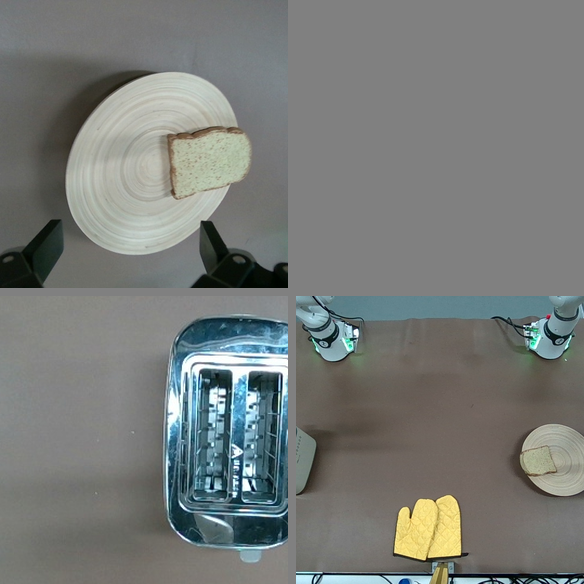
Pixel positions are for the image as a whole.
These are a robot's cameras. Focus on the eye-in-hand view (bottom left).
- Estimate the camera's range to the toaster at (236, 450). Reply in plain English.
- The distance from the camera to the toaster at (236, 450) is 43 cm.
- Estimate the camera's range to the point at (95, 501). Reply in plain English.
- The distance from the camera to the point at (95, 501) is 65 cm.
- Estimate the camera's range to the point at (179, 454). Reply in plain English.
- The distance from the camera to the point at (179, 454) is 44 cm.
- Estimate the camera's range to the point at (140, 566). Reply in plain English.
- The distance from the camera to the point at (140, 566) is 65 cm.
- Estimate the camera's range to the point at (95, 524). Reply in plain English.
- The distance from the camera to the point at (95, 524) is 66 cm.
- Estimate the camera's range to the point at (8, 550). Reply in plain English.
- The distance from the camera to the point at (8, 550) is 68 cm.
